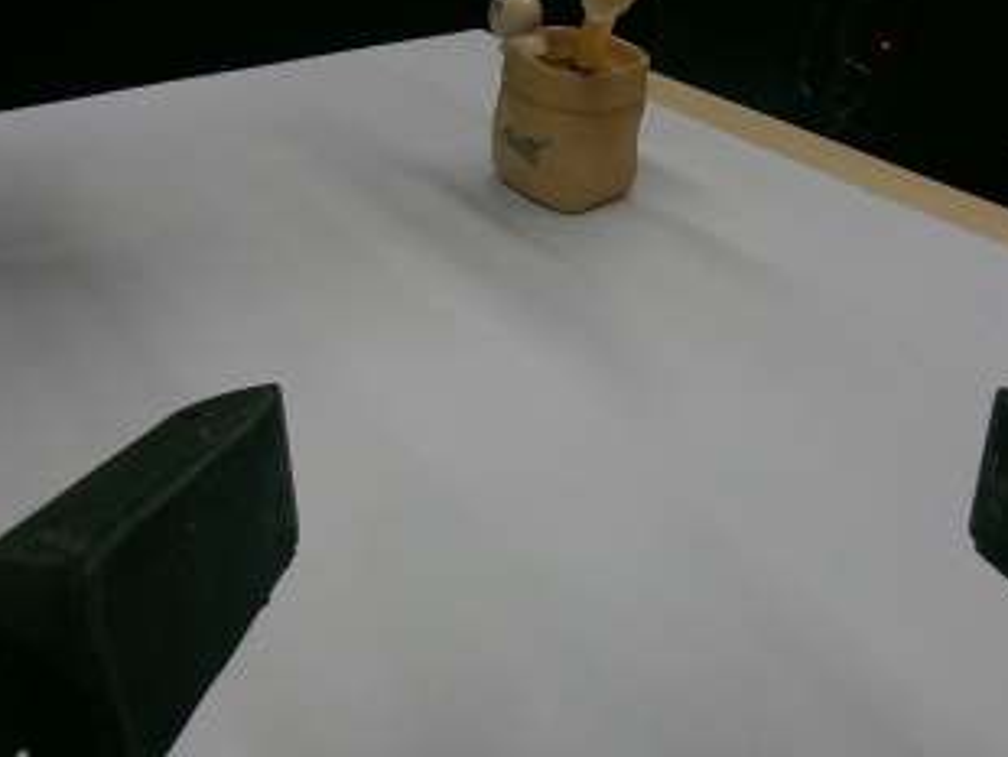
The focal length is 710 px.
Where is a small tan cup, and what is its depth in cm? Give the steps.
Pixel: (564, 125)
Opposite edges: (497, 111), (639, 129)
Apparent size = √((639 − 497)² + (129 − 111)²) = 143 px
Real size ≈ 7.6 cm
Depth = focal length × real size ÷ apparent size = 710 × 7.6 ÷ 143 = 37.7 cm
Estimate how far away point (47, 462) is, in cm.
23.4
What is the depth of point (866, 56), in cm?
182.6
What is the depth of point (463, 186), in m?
0.403
